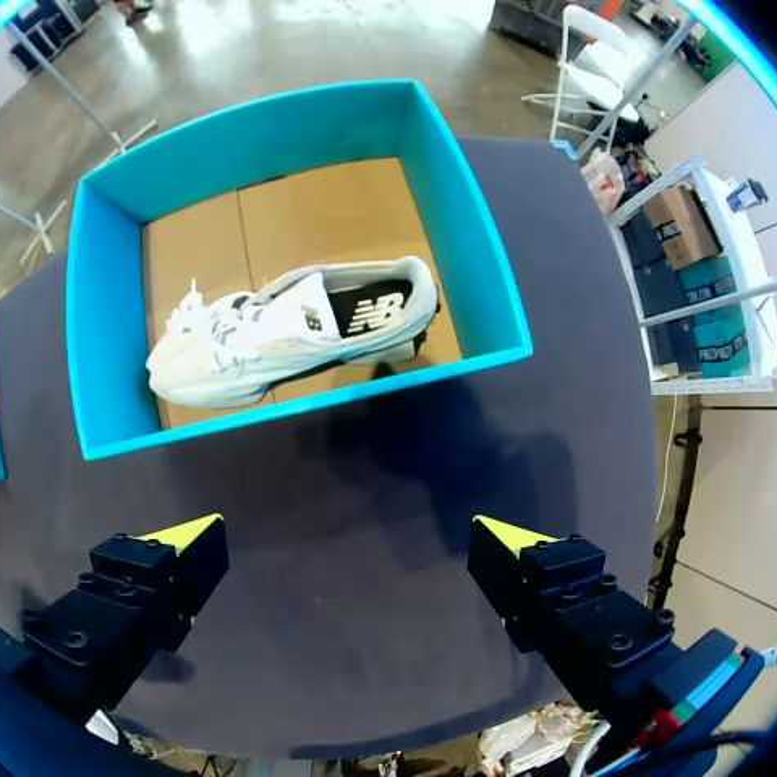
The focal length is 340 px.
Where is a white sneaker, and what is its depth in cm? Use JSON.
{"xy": [220, 355], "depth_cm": 26.9}
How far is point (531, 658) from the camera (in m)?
0.361
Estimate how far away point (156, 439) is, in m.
0.221
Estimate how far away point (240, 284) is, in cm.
35.9
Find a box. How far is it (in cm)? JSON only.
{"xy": [250, 144], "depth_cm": 28.4}
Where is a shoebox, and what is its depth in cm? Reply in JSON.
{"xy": [144, 201], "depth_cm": 31.1}
